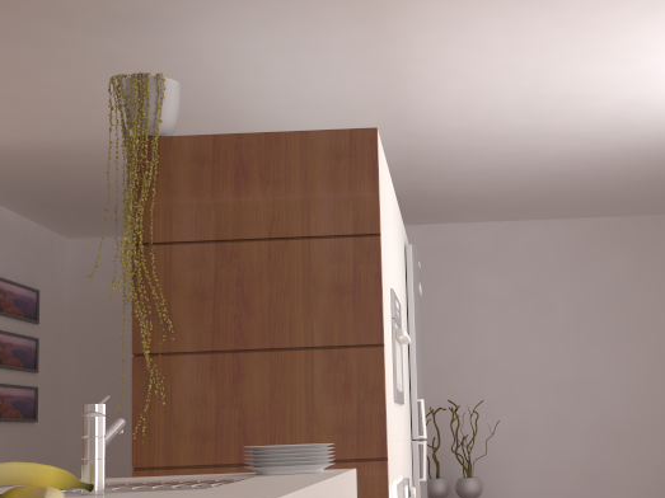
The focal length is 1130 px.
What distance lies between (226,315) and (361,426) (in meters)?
0.63

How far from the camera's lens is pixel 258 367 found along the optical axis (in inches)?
159

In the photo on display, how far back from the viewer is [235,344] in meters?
4.07

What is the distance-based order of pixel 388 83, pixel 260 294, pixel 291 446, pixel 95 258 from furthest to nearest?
pixel 95 258 > pixel 388 83 > pixel 260 294 > pixel 291 446

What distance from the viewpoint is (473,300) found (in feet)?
28.6

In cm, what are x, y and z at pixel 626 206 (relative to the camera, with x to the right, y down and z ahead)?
(220, -32, 829)

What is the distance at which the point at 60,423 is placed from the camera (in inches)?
345

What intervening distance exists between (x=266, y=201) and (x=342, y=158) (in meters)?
0.32

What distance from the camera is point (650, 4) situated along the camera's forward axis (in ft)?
14.1

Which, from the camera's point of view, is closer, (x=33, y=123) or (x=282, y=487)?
(x=282, y=487)

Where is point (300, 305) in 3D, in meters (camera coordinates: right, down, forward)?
(-0.11, 0.20, 4.07)

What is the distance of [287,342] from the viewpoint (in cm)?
405

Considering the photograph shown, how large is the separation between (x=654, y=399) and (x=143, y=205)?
5.48m

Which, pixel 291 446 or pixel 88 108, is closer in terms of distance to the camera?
pixel 291 446

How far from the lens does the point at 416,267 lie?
617 cm

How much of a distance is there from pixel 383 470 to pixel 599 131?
293 centimetres

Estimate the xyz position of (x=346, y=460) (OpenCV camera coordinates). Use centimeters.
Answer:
(5, 75, 398)

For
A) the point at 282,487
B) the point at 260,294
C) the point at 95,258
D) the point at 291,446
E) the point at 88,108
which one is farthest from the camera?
the point at 95,258

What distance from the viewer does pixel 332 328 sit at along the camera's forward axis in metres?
4.04

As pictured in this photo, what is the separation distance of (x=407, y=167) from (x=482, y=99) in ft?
4.71

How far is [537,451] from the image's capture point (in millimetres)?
8470

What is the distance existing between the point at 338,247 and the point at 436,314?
473 centimetres

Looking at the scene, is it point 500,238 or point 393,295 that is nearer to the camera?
point 393,295
